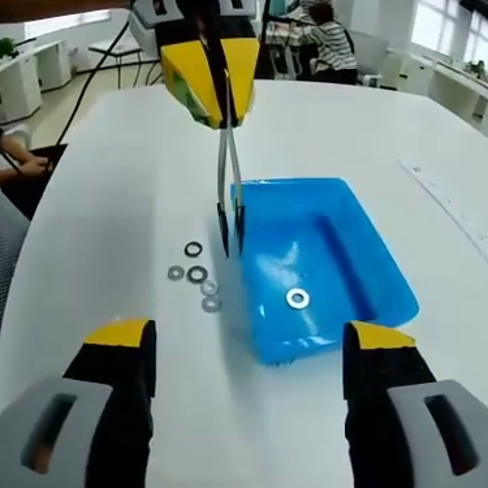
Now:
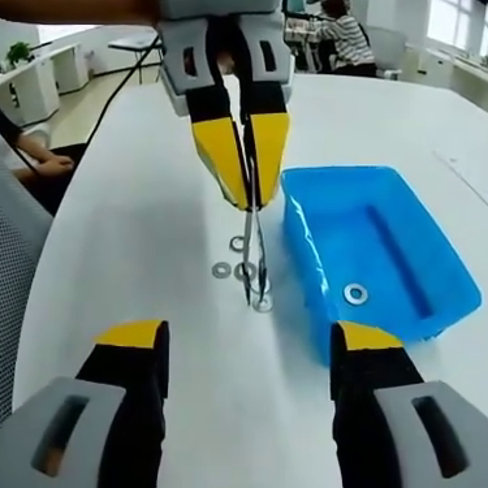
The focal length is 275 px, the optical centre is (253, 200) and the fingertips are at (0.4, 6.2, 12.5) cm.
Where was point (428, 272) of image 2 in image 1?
[371, 280]
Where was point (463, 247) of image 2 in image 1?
[410, 257]
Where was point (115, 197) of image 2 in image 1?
[86, 203]
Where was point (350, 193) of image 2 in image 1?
[301, 204]
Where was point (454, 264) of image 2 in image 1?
[394, 274]
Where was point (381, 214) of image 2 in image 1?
[331, 224]
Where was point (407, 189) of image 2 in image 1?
[356, 201]
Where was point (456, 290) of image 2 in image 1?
[395, 299]
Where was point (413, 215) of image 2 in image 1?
[359, 226]
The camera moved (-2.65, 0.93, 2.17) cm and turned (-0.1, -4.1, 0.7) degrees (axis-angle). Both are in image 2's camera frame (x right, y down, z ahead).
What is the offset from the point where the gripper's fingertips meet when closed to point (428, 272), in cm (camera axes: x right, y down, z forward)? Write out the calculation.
Match in image 1: (371, 280)
Lens distortion: too large to triangulate
Estimated depth ≈ 19.4 cm
Right of the camera ≈ 14.9 cm
Down from the camera ≈ 6.1 cm
From the fingertips = (right, down, depth) − fingertips = (14.9, 6.1, 19.4) − (0.4, 6.2, 12.5) = (14.5, -0.1, 6.9) cm
Between the fingers? no
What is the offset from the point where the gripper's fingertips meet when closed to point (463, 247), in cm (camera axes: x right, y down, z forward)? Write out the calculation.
Match in image 1: (410, 257)
Lens distortion: too large to triangulate
Estimated depth ≈ 24.0 cm
Right of the camera ≈ 23.7 cm
Down from the camera ≈ 5.3 cm
From the fingertips = (right, down, depth) − fingertips = (23.7, 5.3, 24.0) − (0.4, 6.2, 12.5) = (23.3, -0.9, 11.5) cm
Between the fingers? no
